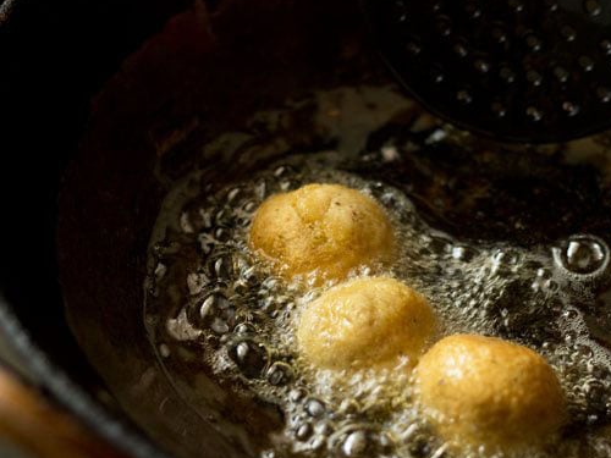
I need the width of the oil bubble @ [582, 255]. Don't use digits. Two centimetres
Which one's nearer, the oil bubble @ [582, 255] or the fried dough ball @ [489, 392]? The fried dough ball
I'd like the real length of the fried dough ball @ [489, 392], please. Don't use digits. Five centimetres
